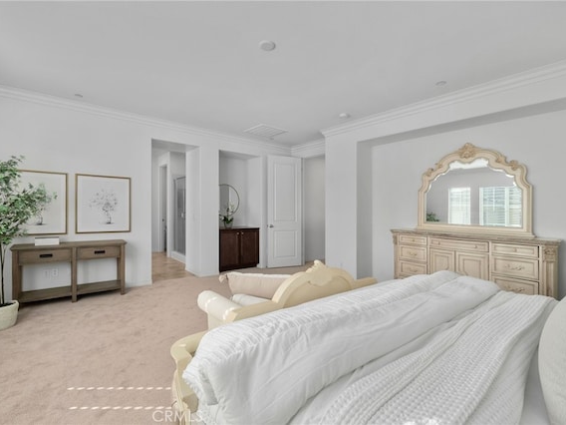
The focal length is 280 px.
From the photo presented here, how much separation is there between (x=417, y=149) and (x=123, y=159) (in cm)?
447

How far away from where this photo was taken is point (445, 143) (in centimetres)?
409

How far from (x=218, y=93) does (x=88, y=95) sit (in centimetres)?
166

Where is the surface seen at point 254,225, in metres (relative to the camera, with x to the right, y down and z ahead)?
(-0.63, 0.30, 6.16)

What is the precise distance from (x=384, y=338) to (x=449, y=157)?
3752 millimetres

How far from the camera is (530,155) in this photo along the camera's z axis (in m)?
3.43

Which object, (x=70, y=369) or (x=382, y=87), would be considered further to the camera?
(x=382, y=87)

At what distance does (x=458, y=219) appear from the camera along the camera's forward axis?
3.94m

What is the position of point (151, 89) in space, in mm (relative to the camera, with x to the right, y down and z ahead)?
(-1573, -1474, 3299)

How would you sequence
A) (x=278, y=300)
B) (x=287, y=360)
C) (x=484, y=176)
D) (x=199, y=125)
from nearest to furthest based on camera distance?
(x=287, y=360), (x=278, y=300), (x=484, y=176), (x=199, y=125)

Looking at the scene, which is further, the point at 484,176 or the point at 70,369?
the point at 484,176

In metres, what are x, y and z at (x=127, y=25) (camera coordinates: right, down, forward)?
(-1.23, -1.47, 2.16)

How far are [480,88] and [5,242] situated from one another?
5.41 m

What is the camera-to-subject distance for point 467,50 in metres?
2.58

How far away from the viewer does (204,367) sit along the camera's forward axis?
0.78 metres

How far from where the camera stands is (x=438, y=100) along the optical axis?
3.62 metres

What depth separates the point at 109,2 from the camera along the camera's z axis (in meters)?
1.93

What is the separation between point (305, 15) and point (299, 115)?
7.07 feet

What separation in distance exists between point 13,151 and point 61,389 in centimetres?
307

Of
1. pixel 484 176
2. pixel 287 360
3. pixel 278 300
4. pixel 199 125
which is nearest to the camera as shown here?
pixel 287 360

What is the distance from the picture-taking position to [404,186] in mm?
4516

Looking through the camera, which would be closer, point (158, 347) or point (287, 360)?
point (287, 360)

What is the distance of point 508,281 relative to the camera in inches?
128
